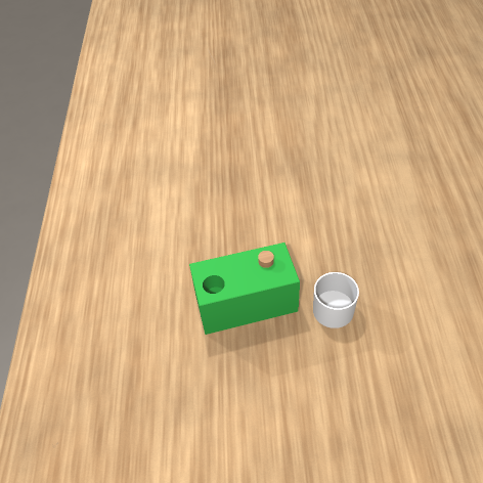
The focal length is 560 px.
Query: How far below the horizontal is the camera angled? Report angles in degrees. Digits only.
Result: 51
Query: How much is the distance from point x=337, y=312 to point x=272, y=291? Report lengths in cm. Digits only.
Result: 5.2
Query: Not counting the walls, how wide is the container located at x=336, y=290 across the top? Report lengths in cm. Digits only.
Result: 3.2
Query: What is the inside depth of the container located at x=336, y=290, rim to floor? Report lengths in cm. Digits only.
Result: 2.4
